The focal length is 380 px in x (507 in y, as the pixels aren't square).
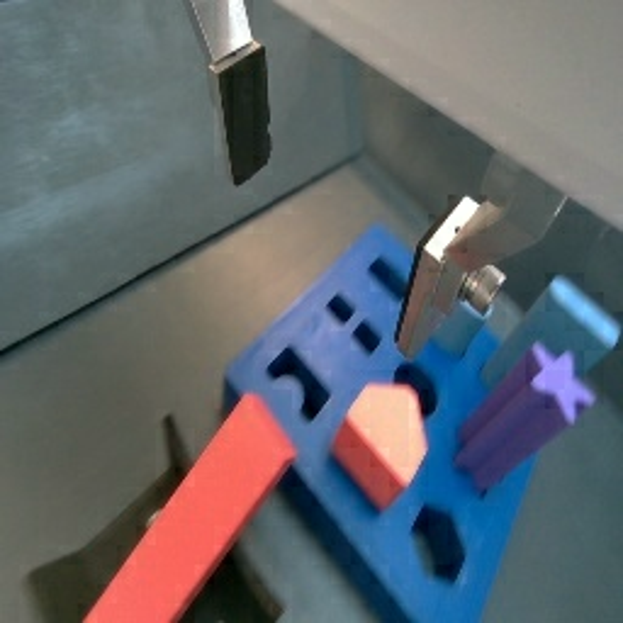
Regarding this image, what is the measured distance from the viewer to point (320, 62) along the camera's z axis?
1.726 ft

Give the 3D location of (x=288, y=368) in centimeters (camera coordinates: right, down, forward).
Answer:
(-1.5, 4.0, 35.6)

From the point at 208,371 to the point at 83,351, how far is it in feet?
0.37

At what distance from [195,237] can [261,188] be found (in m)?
0.10

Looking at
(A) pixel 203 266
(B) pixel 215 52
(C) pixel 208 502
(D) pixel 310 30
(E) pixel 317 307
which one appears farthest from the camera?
(D) pixel 310 30

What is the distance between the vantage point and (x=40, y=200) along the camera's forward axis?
0.34 meters

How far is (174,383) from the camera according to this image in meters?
0.35

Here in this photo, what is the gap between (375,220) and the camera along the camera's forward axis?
0.52 meters

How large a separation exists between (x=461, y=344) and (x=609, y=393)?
0.24 m

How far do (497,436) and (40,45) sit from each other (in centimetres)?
45.1

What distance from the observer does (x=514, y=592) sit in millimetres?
326

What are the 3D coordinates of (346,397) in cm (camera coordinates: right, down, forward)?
(3.6, 5.5, 32.2)

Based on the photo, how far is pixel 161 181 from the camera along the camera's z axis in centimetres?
39.9

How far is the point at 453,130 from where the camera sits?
491 millimetres

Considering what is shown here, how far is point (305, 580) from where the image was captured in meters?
0.30

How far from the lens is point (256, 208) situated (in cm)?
47.1

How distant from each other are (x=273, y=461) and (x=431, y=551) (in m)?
0.18

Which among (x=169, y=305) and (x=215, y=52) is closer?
(x=215, y=52)

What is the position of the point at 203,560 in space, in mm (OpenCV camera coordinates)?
(-59, 110, 221)

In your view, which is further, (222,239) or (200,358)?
(222,239)

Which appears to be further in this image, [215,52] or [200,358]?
[200,358]

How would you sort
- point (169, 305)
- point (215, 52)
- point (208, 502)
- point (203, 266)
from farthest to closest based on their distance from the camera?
point (203, 266)
point (169, 305)
point (208, 502)
point (215, 52)

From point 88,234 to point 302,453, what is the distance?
0.26 metres
